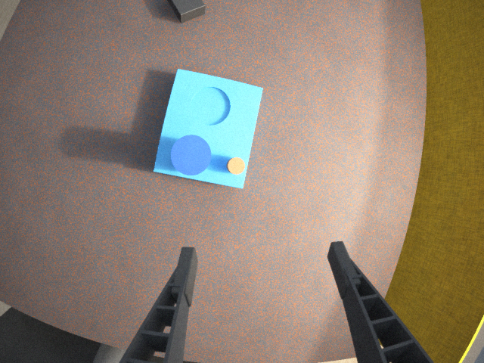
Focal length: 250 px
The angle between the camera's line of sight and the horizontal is 79°.
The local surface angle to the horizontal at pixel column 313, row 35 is 0°.
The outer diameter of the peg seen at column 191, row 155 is 0.039 m.
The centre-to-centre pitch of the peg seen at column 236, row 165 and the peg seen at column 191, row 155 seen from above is 0.053 m.
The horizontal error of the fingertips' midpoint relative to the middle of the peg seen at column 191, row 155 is 0.072 m.
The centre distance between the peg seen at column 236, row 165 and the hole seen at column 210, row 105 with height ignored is 0.080 m.
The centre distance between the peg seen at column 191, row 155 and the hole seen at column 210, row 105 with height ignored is 0.067 m.
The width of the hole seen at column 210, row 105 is 0.050 m.
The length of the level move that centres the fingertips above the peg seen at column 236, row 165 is 0.050 m.
